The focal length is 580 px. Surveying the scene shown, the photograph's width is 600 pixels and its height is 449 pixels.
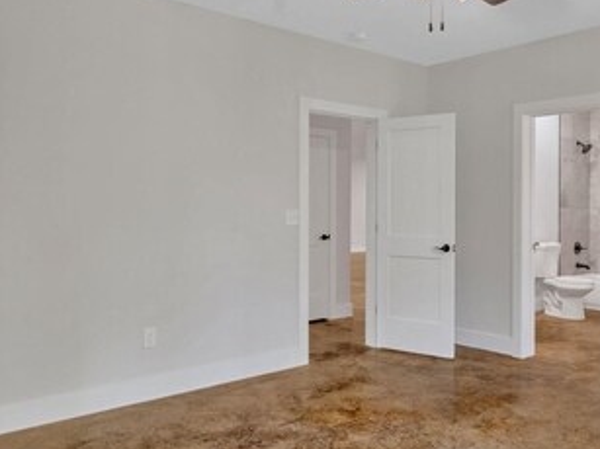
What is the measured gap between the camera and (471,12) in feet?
12.6

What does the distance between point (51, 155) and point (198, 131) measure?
908 mm

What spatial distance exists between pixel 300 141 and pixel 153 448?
2407 millimetres

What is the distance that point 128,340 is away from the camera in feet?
13.2

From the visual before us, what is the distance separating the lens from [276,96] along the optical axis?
14.9 ft

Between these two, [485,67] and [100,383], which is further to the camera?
[485,67]

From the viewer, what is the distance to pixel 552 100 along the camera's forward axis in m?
4.28

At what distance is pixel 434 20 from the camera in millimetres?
4074

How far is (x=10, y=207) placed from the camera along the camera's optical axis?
143 inches

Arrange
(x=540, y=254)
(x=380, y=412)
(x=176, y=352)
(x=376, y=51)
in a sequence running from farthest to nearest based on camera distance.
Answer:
(x=540, y=254) > (x=376, y=51) > (x=176, y=352) > (x=380, y=412)

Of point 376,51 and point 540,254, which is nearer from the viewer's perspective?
point 376,51

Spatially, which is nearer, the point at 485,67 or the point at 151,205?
the point at 151,205

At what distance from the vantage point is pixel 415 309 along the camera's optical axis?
16.1 ft

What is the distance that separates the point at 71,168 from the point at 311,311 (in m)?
3.28

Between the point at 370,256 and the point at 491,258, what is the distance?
1083 millimetres

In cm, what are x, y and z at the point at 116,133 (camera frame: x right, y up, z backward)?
(-110, 57, -395)

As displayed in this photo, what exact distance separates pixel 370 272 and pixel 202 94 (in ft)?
6.88

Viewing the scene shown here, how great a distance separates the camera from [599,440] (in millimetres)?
2895

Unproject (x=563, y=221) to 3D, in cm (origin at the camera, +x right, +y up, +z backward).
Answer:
(325, 4, -666)

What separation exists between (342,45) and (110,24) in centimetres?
180

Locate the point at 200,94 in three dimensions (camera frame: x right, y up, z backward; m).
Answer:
(-0.65, 0.90, -4.24)

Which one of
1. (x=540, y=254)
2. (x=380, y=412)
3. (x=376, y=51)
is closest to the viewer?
(x=380, y=412)

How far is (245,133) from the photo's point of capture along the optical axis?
4419 millimetres
